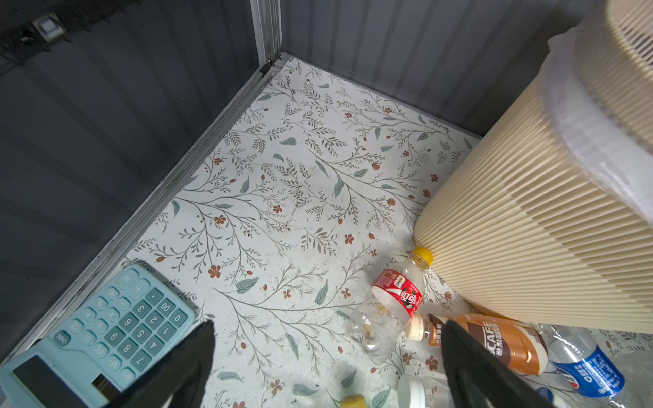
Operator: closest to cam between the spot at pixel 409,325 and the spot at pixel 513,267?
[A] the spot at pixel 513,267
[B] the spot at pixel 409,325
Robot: A
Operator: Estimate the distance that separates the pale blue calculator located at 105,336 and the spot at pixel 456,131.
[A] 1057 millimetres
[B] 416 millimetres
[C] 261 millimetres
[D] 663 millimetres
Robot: D
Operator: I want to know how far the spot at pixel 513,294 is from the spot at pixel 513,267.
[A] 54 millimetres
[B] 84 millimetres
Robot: A
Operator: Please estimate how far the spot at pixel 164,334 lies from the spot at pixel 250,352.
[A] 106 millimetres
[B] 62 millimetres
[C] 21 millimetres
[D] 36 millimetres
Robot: A
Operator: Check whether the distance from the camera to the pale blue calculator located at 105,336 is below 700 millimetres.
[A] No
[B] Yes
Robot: B
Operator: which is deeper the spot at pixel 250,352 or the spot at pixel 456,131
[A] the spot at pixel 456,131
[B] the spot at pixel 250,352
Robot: A
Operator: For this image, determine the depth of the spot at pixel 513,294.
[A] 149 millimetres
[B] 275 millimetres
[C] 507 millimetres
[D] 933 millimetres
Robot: B
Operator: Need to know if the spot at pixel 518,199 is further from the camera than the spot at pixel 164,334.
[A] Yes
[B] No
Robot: B
